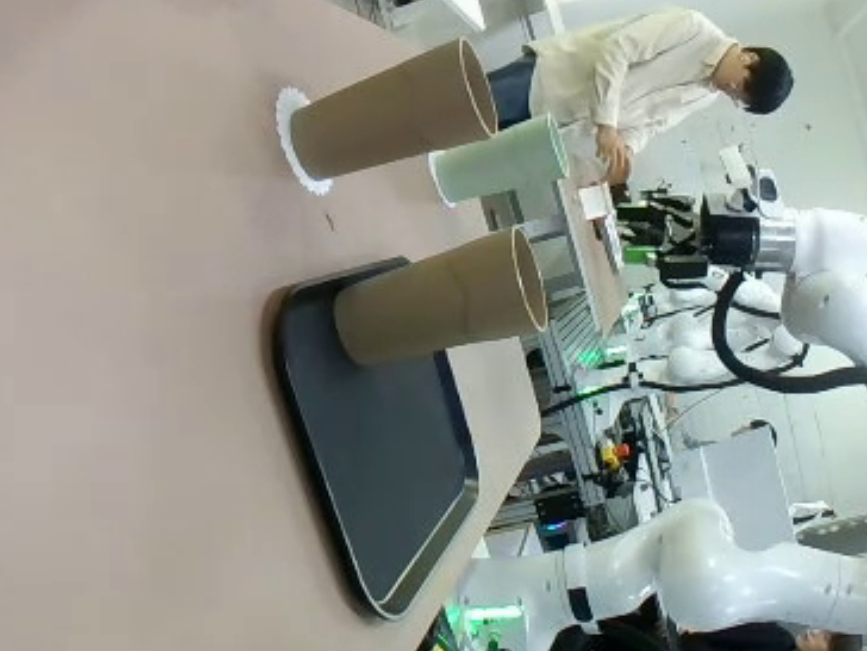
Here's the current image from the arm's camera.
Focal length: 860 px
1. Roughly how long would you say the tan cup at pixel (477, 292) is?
169 mm
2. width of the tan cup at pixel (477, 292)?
70 mm
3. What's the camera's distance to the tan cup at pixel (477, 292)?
636 mm
